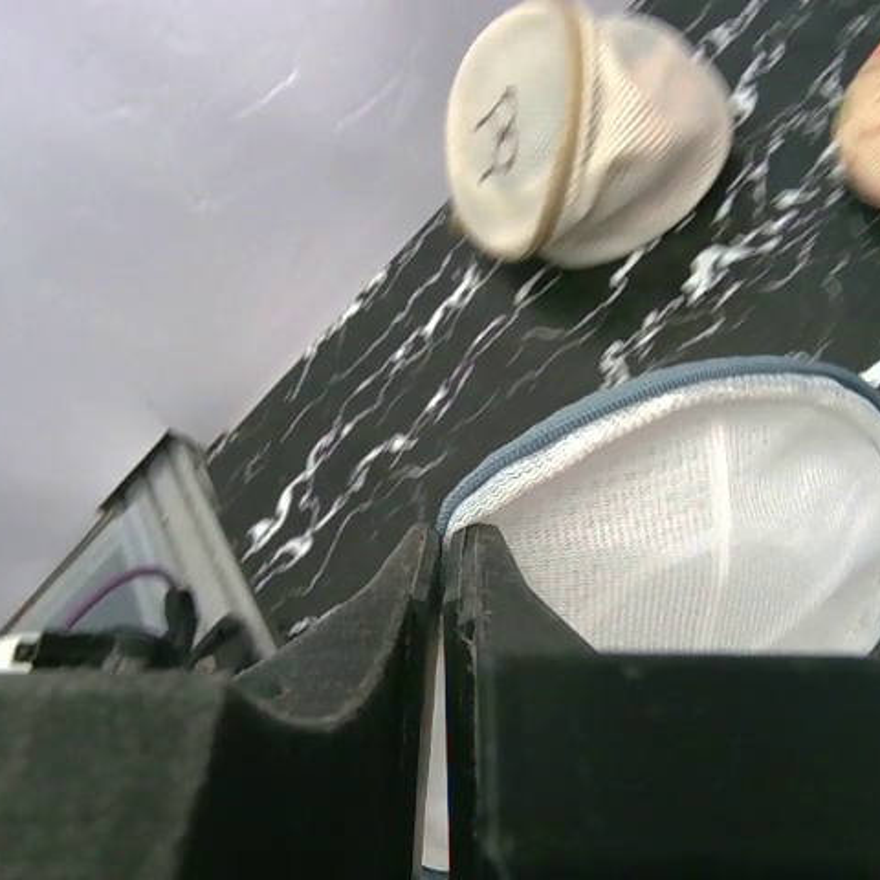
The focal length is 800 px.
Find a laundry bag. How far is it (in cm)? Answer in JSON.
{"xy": [591, 127], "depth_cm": 44.3}
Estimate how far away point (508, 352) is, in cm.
53.2
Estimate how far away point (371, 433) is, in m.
0.568
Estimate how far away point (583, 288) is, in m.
0.522
